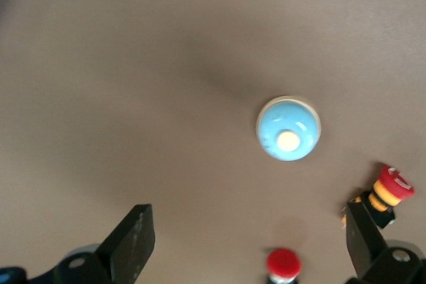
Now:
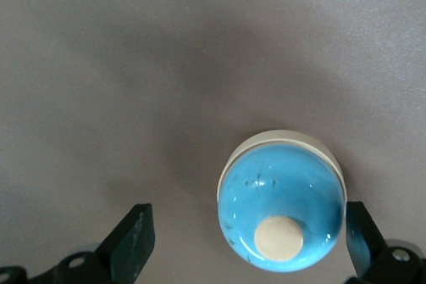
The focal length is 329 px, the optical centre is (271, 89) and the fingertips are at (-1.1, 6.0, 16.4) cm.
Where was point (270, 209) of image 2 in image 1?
[283, 129]
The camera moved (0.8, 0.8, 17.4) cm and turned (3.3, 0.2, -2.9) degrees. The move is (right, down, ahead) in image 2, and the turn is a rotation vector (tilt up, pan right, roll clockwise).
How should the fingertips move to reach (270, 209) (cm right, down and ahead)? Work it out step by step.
Same point in image 1: (283, 129)
Lens distortion: small
Corrected for the turn = (283, 129) rotated by (-3.3, -0.2, 2.9) degrees = (279, 149)
Disparity in y = 149 − 209 = -60 px
Pixels from centre = 149 − 89 = 60 px
Depth = (focal length × move down − pixels from centre × move ahead) / disparity = (329 × 0.8 − 60 × 17.4) / (-60) = (263.2 − 1044) / (-60) = -780.8 / (-60) = 13.0 cm
Right of the camera = (x − centre x) × depth / focal length = (270 − 271) × 13.0 / 329 = 0.0 cm
Down from the camera = (y − centre y) × depth / focal length = (209 − 89) × 13.0 / 329 = 4.7 cm
Offset = (right, down, depth) − fingertips = (0.0, 4.7, 13.0) − (-1.1, 6.0, 16.4) = (1.1, -1.3, -3.4) cm
Would the fingertips close on that exact spot? maybe
